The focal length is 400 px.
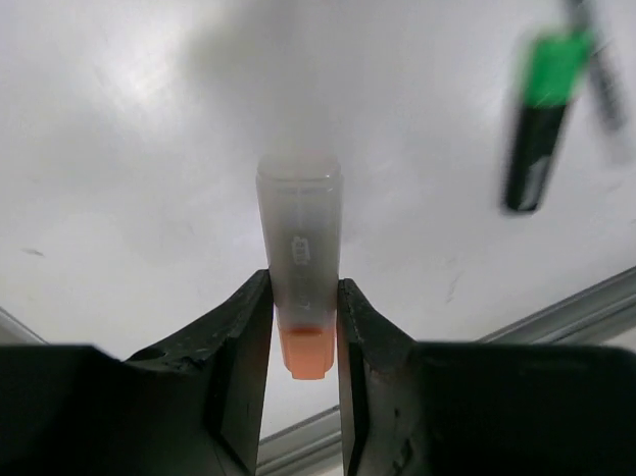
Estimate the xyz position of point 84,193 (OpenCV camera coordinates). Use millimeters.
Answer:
(-136, -26, 232)

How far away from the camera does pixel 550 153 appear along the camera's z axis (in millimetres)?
244

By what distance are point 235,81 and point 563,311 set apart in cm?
31.3

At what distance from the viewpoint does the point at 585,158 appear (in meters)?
0.264

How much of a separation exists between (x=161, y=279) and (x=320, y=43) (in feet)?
0.580

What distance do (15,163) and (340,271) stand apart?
0.667 feet

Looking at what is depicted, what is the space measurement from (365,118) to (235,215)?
9.9cm

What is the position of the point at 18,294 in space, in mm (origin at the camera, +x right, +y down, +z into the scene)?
(-194, 36, 258)

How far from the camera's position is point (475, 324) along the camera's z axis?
1.068 ft

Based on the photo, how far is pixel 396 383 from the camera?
44 millimetres

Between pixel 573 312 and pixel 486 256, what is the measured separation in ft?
0.369

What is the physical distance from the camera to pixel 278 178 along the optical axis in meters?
0.106

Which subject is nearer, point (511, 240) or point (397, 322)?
point (511, 240)

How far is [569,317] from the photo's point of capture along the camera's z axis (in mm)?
337

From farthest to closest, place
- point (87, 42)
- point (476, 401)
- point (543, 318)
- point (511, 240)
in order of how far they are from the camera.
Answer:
point (543, 318) → point (511, 240) → point (87, 42) → point (476, 401)

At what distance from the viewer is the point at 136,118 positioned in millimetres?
216

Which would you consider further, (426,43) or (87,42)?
(426,43)

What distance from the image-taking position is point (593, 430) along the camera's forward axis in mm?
30

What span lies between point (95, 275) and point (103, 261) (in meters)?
0.013

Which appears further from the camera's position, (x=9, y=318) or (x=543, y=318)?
(x=543, y=318)

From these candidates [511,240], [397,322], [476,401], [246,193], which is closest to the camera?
[476,401]

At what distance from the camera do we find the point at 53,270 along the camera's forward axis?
0.831 ft

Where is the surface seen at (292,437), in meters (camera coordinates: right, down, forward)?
(-0.024, 0.190, 0.378)
